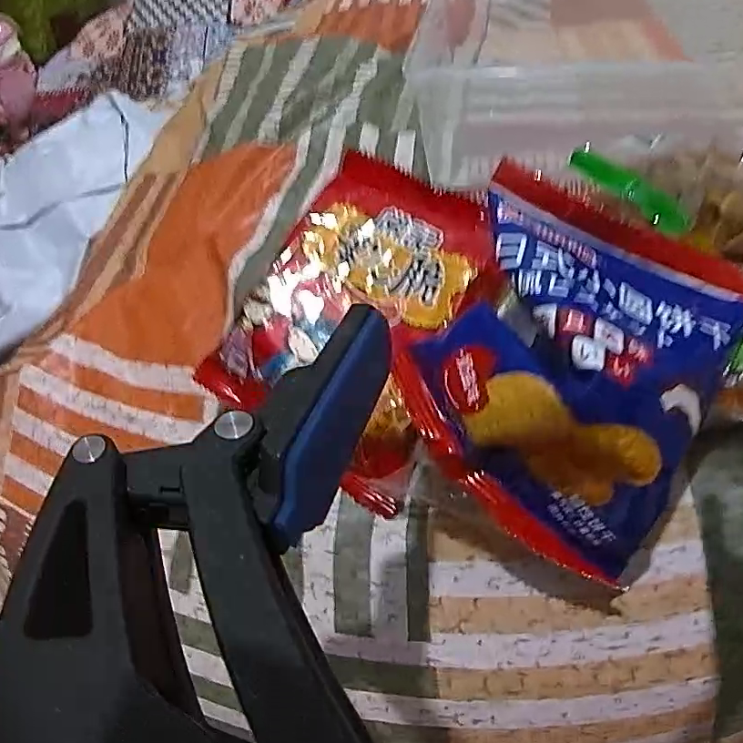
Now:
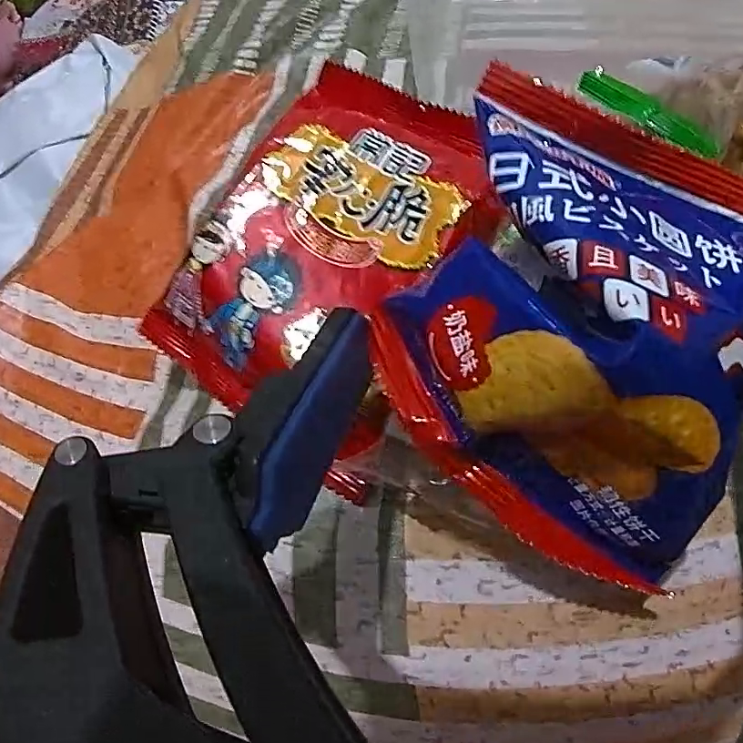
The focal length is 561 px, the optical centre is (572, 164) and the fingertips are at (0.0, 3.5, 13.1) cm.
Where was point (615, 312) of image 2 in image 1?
[578, 362]
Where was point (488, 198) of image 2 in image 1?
[492, 268]
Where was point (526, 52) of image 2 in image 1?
[524, 128]
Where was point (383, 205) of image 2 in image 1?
[405, 275]
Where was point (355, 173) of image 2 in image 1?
[381, 247]
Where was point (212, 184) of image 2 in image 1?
[246, 250]
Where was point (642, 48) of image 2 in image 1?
[627, 119]
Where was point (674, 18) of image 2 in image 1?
[657, 89]
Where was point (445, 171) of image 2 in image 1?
[456, 245]
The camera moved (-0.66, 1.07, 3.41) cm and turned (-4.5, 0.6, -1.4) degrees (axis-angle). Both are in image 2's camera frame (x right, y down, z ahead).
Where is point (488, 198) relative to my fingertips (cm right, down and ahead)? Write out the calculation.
Match in image 1: (492, 268)
Lens distortion: too large to triangulate
Depth by eye ~ 16.3 cm
Right of the camera = (x - centre x) * depth / focal length = (488 - 572) * 16.3 / 561 = -2.4 cm
Down from the camera = (y - centre y) * depth / focal length = (198 - 164) * 16.3 / 561 = 1.0 cm
From the fingertips = (right, down, depth) - fingertips = (-2.4, 1.0, 16.3) - (0.0, 3.5, 13.1) = (-2.4, -2.5, 3.2) cm
Between the fingers? no
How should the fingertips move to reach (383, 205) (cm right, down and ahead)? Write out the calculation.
Match in image 1: (405, 275)
Lens distortion: too large to triangulate
Depth by eye ~ 15.8 cm
Right of the camera ~ -5.5 cm
Down from the camera ~ 1.2 cm
From the fingertips = (right, down, depth) - fingertips = (-5.5, 1.2, 15.8) - (0.0, 3.5, 13.1) = (-5.5, -2.3, 2.7) cm
Between the fingers? no
